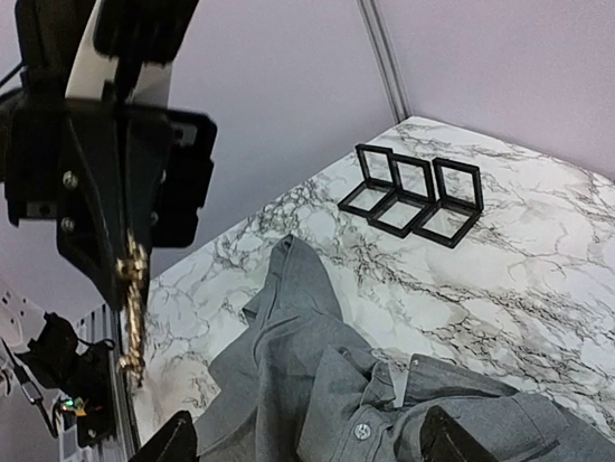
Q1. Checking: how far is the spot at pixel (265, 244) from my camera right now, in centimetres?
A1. about 60.7 centimetres

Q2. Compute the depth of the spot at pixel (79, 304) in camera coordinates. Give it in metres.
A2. about 0.658 metres

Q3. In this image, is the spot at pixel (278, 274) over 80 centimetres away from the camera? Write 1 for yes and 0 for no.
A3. 0

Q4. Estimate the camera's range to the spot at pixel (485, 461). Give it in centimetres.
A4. about 6.2 centimetres

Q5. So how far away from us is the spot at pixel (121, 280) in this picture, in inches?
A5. about 4.0 inches

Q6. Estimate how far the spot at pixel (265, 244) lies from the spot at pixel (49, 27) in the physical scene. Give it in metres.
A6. about 0.471 metres

